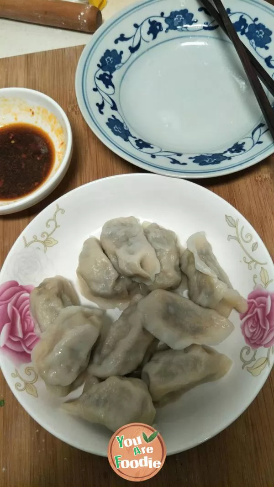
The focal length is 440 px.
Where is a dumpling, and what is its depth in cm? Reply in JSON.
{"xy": [181, 320], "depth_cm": 34.7}
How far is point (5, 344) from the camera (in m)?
0.329
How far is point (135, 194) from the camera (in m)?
0.390
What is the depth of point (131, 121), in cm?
42.6
